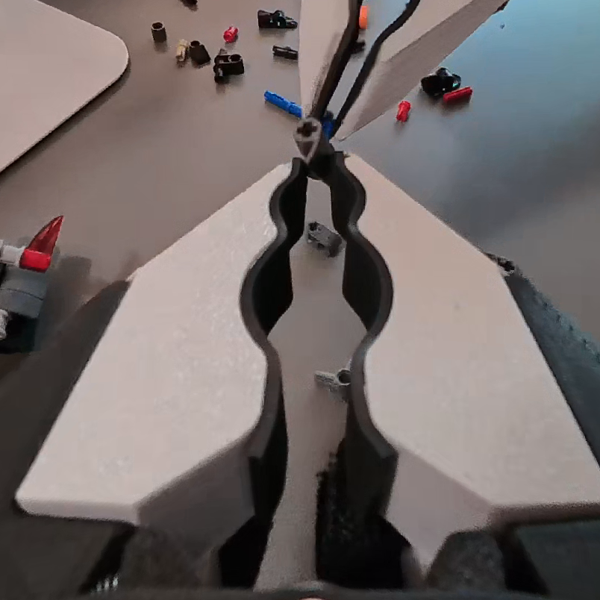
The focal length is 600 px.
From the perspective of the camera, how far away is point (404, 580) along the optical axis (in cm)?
18.9

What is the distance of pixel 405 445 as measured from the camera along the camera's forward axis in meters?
0.071

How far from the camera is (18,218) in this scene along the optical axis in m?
0.259

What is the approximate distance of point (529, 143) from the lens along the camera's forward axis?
0.276 metres

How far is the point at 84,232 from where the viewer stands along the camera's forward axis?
254 millimetres

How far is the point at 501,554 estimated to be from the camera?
0.062m

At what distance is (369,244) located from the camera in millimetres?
101

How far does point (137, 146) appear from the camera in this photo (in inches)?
10.99

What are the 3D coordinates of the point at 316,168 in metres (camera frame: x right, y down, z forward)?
(0.004, -0.032, 0.140)

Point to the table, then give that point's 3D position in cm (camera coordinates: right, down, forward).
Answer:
(569,206), at (11.9, -4.3, 25.8)
